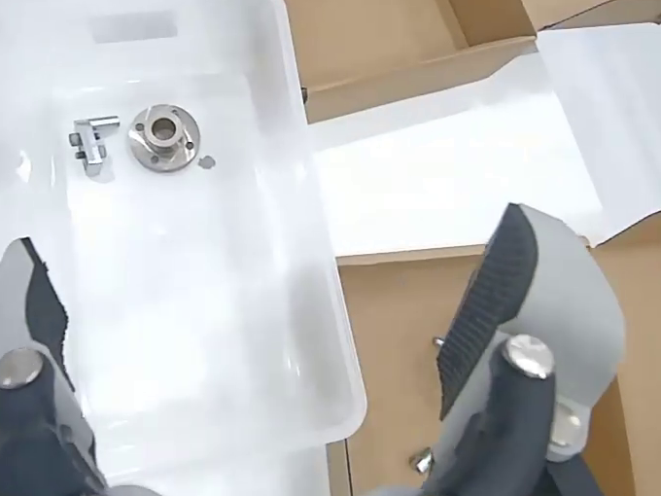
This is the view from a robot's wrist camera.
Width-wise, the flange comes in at 5.5 centimetres.
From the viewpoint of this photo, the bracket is 36.0 centimetres away.
